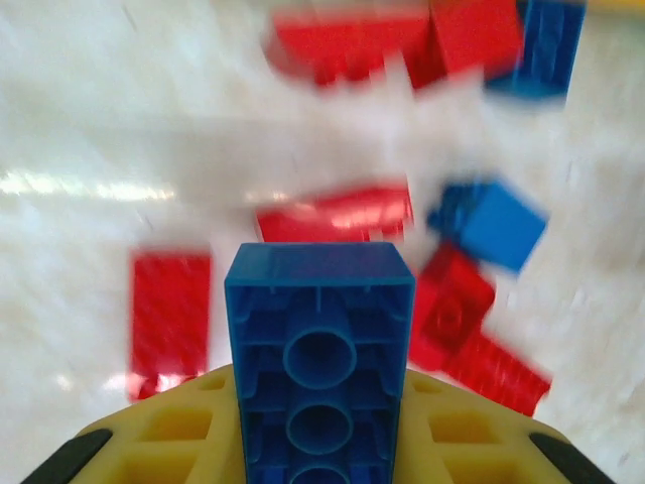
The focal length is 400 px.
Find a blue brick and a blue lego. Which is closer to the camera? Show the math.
Blue brick: pixel (551, 22), depth ≈ 18.3 cm
Blue lego: pixel (320, 312), depth ≈ 6.6 cm
Depths: 6.6 < 18.3
Answer: blue lego
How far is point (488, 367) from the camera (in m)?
0.202
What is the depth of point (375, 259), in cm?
7.0
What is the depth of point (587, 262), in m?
0.235
